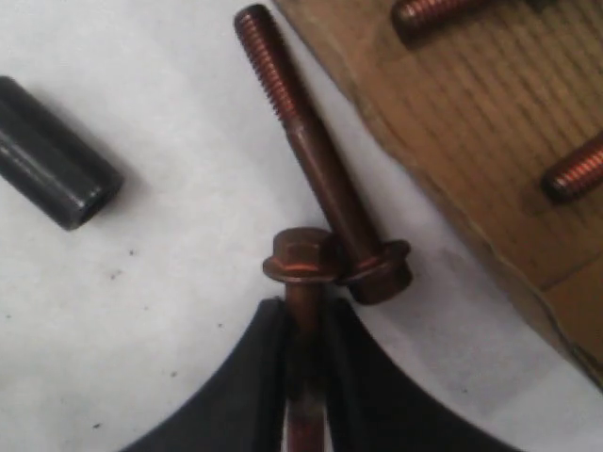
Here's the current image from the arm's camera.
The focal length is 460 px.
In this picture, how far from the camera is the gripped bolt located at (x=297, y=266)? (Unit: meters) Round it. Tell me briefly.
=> The range from the camera to the gripped bolt located at (x=297, y=266) is 0.11 metres.
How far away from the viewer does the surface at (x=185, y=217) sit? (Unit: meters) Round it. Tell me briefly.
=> The surface at (x=185, y=217) lies at roughly 0.12 metres from the camera.
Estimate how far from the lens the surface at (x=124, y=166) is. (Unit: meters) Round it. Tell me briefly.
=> The surface at (x=124, y=166) appears at a camera distance of 0.11 metres.
